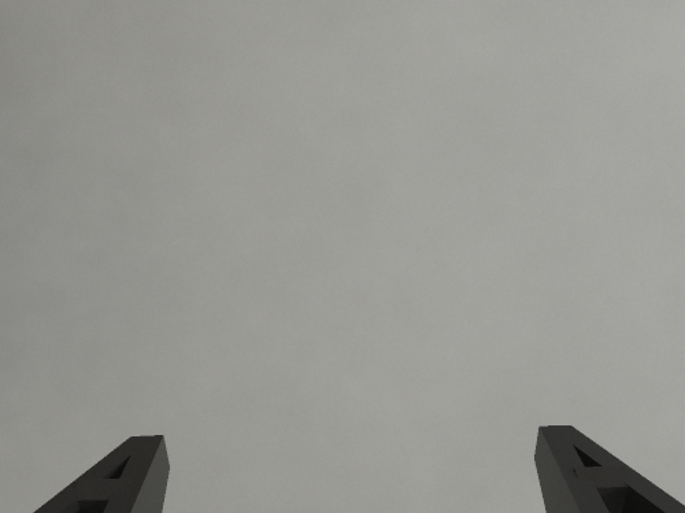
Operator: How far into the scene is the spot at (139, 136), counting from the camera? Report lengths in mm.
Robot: 276 mm
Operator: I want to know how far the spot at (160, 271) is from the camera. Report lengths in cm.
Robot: 29.1 cm
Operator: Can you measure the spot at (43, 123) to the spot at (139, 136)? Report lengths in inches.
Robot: 1.5 in
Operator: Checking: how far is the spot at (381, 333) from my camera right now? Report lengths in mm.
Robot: 286 mm
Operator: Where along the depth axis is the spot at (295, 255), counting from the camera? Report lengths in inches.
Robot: 11.1 in
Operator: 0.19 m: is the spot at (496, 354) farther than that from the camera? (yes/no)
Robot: yes
